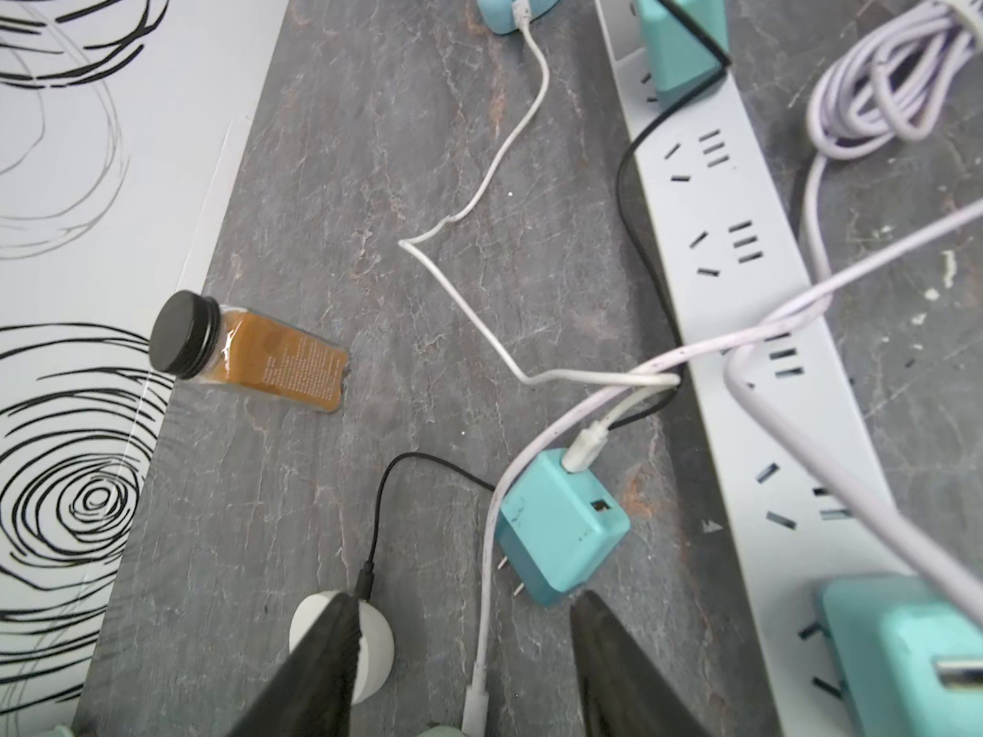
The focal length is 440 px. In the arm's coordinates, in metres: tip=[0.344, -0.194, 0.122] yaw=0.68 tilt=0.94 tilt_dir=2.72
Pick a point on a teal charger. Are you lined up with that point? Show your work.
Teal charger: at (561, 520)
Where the gripper would land if it went straight down: (587, 560)
Gap right in the picture ≈ -0.009 m
Gap up in the picture ≈ 0.013 m
Picture right, in the arm's axes = (cos(yaw), sin(yaw)) = (cos(0.68), sin(0.68)) = (0.778, 0.629)
Picture up, in the arm's axes = (-sin(yaw), cos(yaw)) = (-0.629, 0.778)
Move = gap right * picture right + gap up * picture up = -0.009 * (0.778, 0.629) + 0.013 * (-0.629, 0.778) = (-0.015, 0.004) m
Target = tip + move = (0.344, -0.194) + (-0.015, 0.004) = (0.329, -0.190) m
Distance to move = sqrt((-0.015)^2 + 0.004^2) = 0.016 m
Lined up (within 0.02 m)? 0.016 < 0.02, so yes
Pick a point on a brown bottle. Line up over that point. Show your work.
Brown bottle: at (213, 343)
Where the gripper would land if it went straight down: (587, 560)
Gap right in the picture ≈ -0.164 m
Gap up in the picture ≈ 0.094 m
Picture right, in the arm's axes = (cos(yaw), sin(yaw)) = (cos(0.68), sin(0.68)) = (0.778, 0.629)
Picture up, in the arm's axes = (-sin(yaw), cos(yaw)) = (-0.629, 0.778)
Move = gap right * picture right + gap up * picture up = -0.164 * (0.778, 0.629) + 0.094 * (-0.629, 0.778) = (-0.187, -0.030) m
Target = tip + move = (0.344, -0.194) + (-0.187, -0.030) = (0.157, -0.224) m
Distance to move = sqrt((-0.187)^2 + (-0.030)^2) = 0.189 m
Lined up before the move (within 0.02 m)? 0.189 >= 0.02, so no
